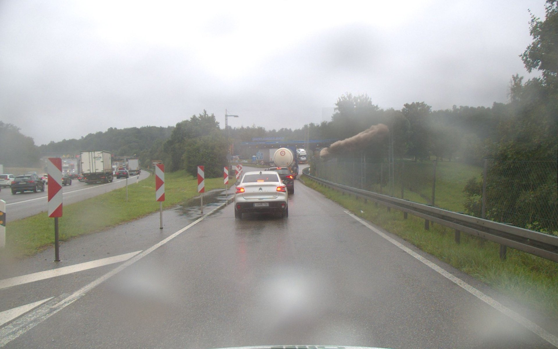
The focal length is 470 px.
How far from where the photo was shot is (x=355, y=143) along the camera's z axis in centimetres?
3408

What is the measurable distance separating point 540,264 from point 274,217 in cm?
842

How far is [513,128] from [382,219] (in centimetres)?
515

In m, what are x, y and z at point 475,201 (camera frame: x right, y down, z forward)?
(4.46, 0.67, 10.90)

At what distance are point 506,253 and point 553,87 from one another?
403 centimetres

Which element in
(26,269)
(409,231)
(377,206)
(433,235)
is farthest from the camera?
(377,206)

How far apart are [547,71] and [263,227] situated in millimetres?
8404

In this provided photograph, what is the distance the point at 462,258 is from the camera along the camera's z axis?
808cm

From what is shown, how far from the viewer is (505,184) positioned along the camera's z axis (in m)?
9.26

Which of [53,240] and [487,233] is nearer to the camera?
[487,233]

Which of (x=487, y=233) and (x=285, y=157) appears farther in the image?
(x=285, y=157)

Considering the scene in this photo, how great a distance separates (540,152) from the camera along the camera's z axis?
8553 millimetres

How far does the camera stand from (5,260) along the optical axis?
8.00m

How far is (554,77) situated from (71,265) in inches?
386

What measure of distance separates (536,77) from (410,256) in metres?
5.80

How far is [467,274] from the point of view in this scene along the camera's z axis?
23.0 ft

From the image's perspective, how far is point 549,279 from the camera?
6.21 metres

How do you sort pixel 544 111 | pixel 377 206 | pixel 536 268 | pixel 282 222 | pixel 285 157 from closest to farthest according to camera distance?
pixel 536 268 < pixel 544 111 < pixel 282 222 < pixel 377 206 < pixel 285 157

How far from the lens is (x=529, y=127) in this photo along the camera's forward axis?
899 cm

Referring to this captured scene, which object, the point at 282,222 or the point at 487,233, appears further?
the point at 282,222

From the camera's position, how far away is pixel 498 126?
10.6 meters

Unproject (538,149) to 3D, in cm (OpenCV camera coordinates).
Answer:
(482, -39, 889)

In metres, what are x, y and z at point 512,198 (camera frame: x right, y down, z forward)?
(4.92, 0.55, 10.09)
